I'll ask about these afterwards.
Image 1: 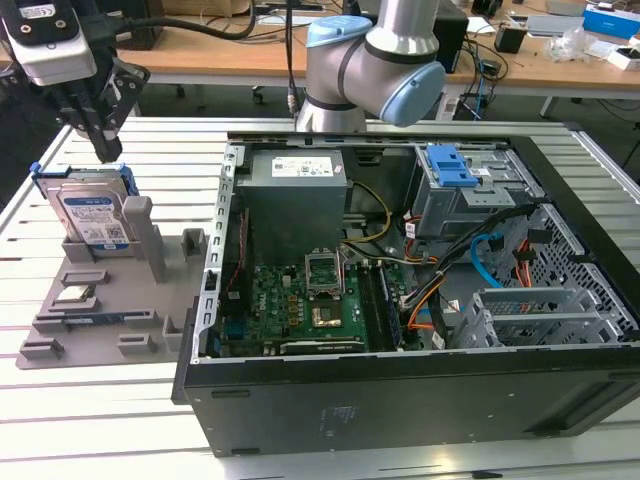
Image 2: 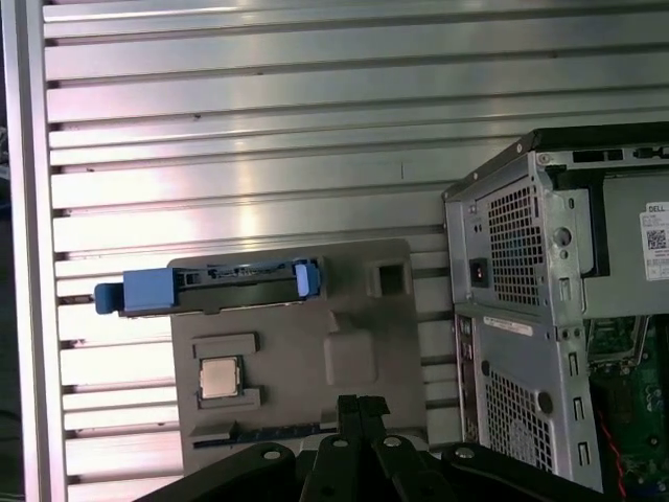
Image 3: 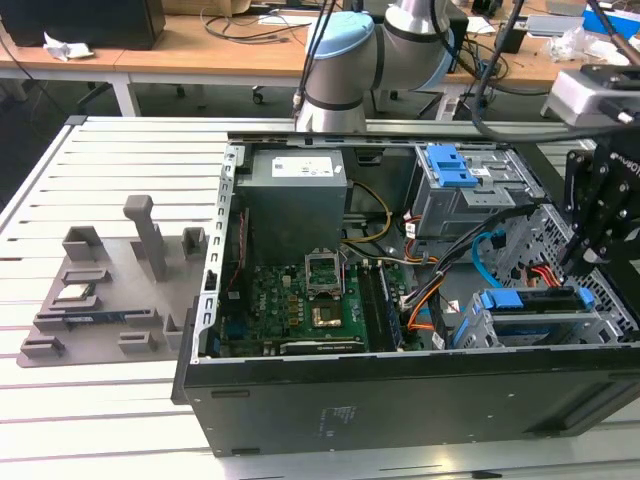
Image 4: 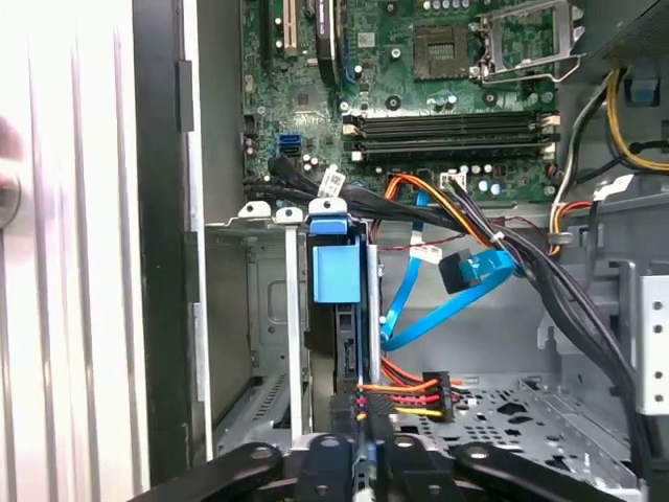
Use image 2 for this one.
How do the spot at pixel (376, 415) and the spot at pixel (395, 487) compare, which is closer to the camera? The spot at pixel (395, 487).
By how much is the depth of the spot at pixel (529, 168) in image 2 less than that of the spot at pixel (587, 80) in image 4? 9.8 centimetres.
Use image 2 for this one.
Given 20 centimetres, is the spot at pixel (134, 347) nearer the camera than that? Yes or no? No.
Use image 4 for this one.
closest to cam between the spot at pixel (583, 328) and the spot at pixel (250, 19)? The spot at pixel (583, 328).
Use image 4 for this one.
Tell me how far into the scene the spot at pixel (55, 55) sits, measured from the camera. ~36.6 centimetres.
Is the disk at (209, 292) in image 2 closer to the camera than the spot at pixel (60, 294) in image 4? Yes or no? Yes.
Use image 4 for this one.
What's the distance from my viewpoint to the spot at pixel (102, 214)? ~36.5 centimetres.
